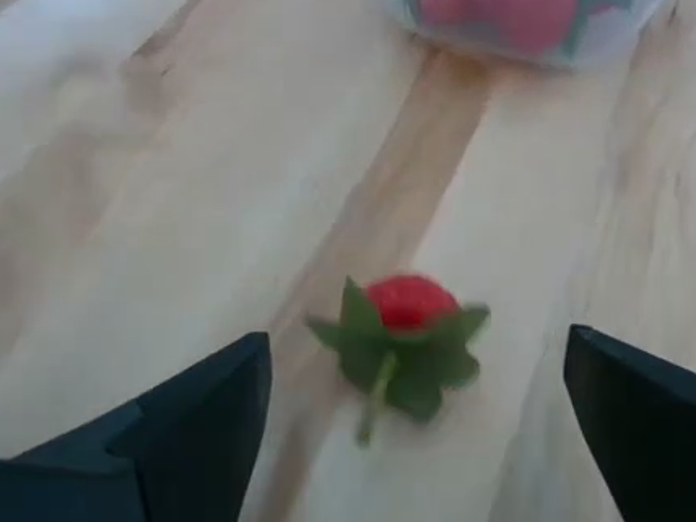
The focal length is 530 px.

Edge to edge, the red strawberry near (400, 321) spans 1.7 centimeters.
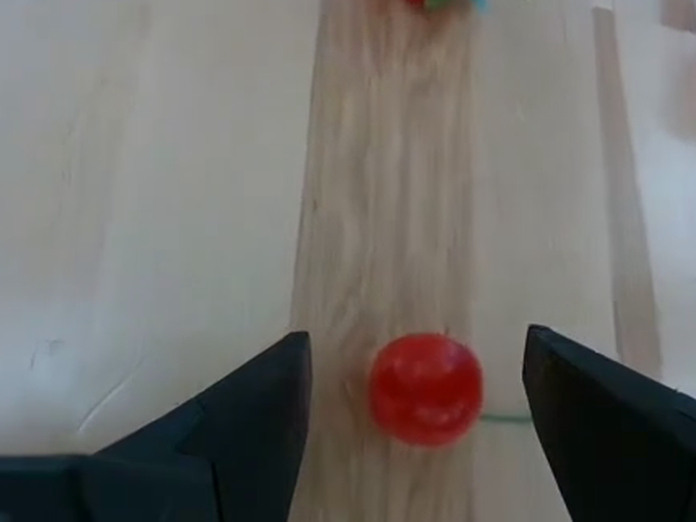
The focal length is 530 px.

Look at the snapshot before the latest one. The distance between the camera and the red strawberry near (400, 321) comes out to 12.6 centimeters.
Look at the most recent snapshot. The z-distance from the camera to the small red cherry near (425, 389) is 11.0 centimeters.
